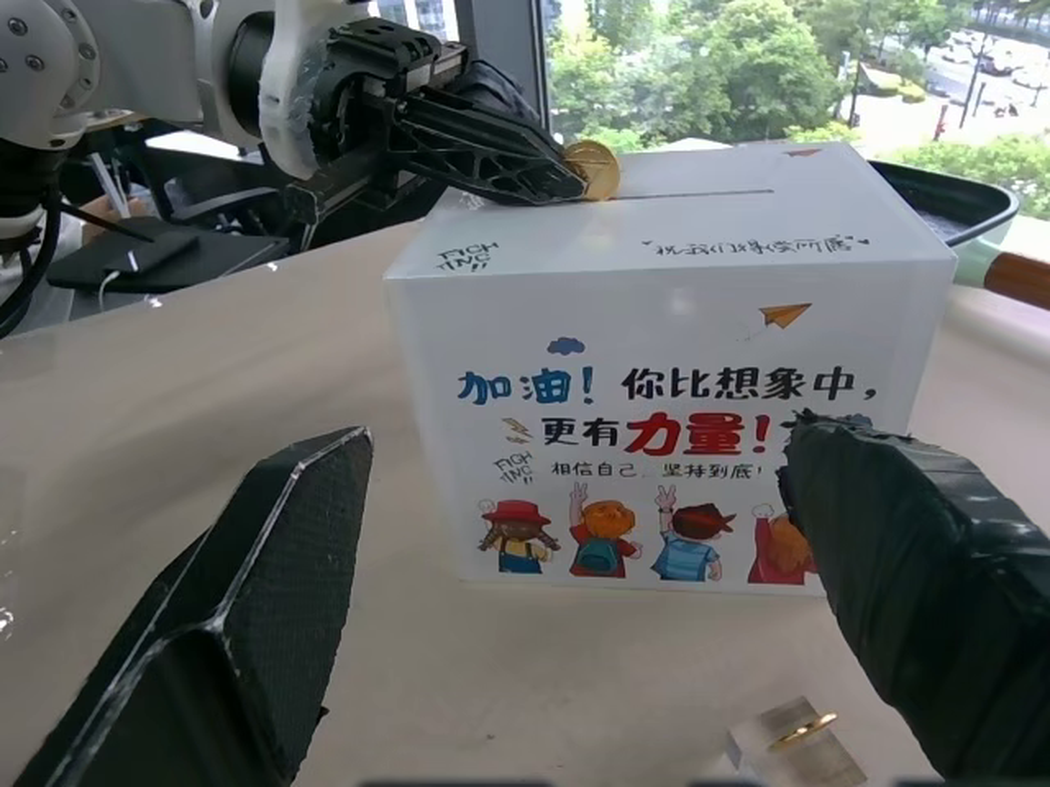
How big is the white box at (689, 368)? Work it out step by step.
Actual size ≈ 16.0 cm
Edges: (409, 368), (922, 368)
Apparent size = 922 − 409 = 513 px
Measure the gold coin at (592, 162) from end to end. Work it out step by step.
Actual size ≈ 2.2 cm
Edges: (582, 141), (609, 197)
Apparent size = √((609 − 582)² + (197 − 141)²) = 62 px
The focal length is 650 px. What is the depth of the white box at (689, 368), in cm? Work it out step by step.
Depth = focal length × actual size ÷ apparent size = 650 × 16.0 ÷ 513 = 20.3 cm
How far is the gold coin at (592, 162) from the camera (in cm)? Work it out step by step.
Depth = focal length × actual size ÷ apparent size = 650 × 2.2 ÷ 62 = 23.1 cm
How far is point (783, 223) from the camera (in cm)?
20.0
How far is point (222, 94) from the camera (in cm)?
25.5
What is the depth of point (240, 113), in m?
0.259
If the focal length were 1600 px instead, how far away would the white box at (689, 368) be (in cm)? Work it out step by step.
Depth = focal length × actual size ÷ apparent size = 1600 × 16.0 ÷ 513 = 49.9 cm
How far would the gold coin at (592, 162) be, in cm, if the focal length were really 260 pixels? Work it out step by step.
Depth = focal length × actual size ÷ apparent size = 260 × 2.2 ÷ 62 = 9.2 cm
